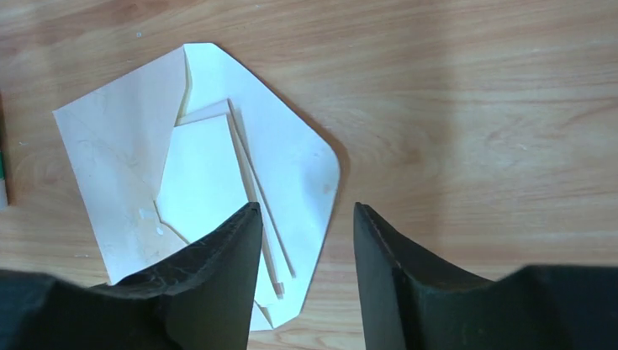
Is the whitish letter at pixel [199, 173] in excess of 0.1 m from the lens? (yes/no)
yes
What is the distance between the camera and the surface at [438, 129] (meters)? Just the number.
0.157
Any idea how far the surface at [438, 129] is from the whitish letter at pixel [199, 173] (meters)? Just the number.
0.126
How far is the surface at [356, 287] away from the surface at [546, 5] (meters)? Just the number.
0.146
